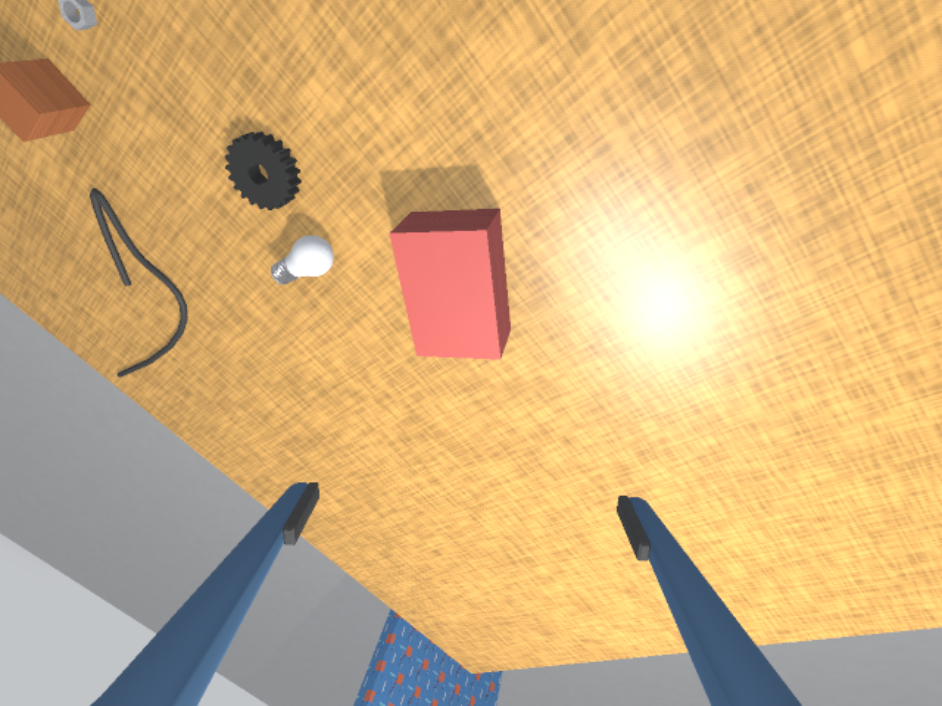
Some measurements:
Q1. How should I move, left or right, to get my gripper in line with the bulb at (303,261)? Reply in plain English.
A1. In this image, the bulb at (303,261) sits on the gripper's left.

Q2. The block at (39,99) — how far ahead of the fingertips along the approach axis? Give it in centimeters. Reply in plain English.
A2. To be level with the block at (39,99), the gripper must still advance 23.6 cm.

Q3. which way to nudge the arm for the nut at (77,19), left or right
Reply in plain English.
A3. The lateral correction needed for the nut at (77,19) is to the left.

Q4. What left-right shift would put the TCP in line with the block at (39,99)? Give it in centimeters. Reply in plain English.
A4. To be in line with the block at (39,99), the fingertips should slide 27.5 cm to the left.

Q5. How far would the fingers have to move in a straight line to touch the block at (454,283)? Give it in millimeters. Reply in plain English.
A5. Measured at the fingertips, my distance to the block at (454,283) is 196 mm.

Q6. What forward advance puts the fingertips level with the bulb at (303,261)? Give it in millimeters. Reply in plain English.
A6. Along the tool axis, the bulb at (303,261) sits beyond the tool tip by 228 mm.

